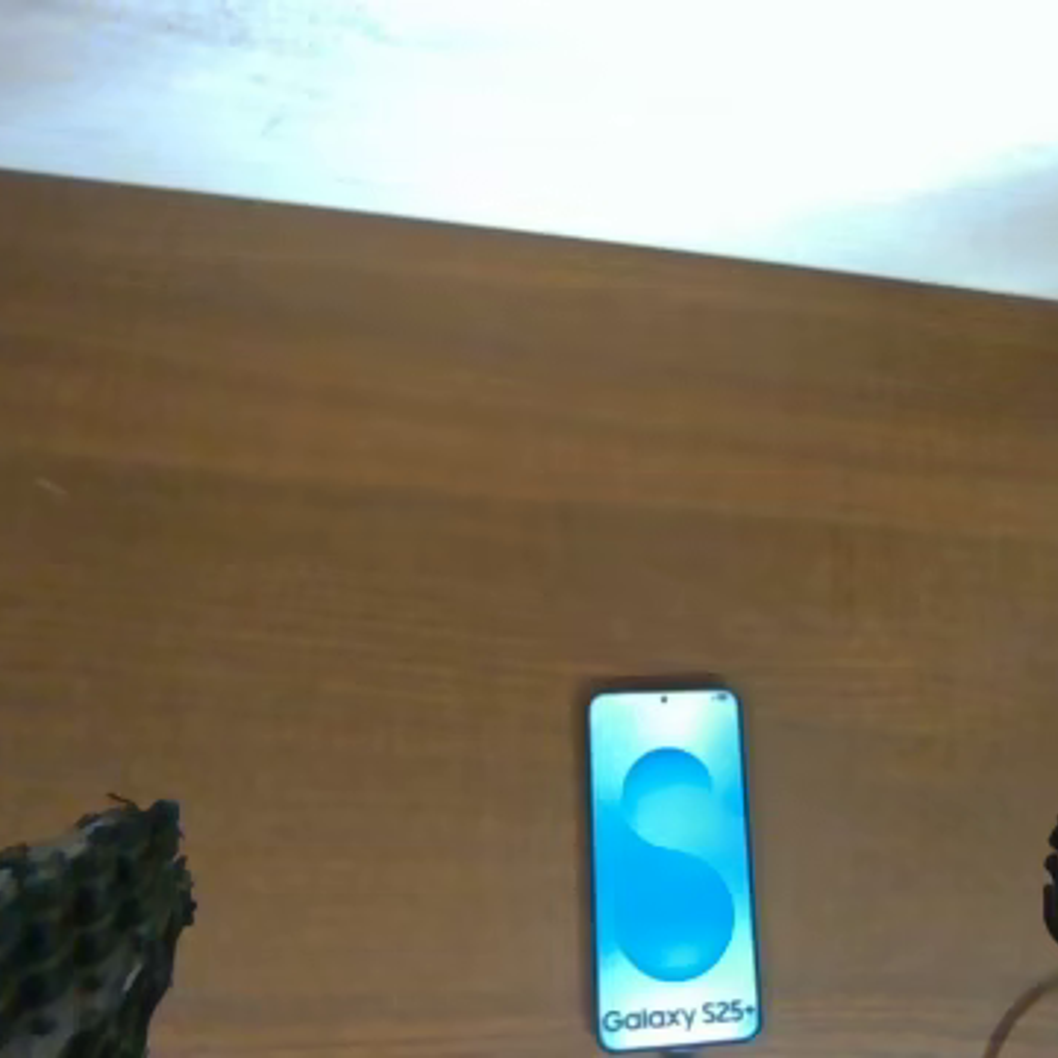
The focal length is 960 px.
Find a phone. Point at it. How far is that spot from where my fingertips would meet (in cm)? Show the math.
Where the fingertips would meet: at (630, 869), depth ≈ 9.5 cm
Phone: at (674, 871), depth ≈ 44.0 cm
Ahead = object depth − fingertip depth = 44.0 − 9.5 = 34.5 cm
Right of the fingertips ≈ 1.7 cm
Down from the fingertips ≈ 12.3 cm
Total distance = √(ahead² + right² + down²) = √(34.5² + 1.7² + 12.3²) = 36.7 cm
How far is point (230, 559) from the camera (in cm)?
45.1
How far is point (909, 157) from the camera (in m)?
0.448
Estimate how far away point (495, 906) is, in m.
0.431
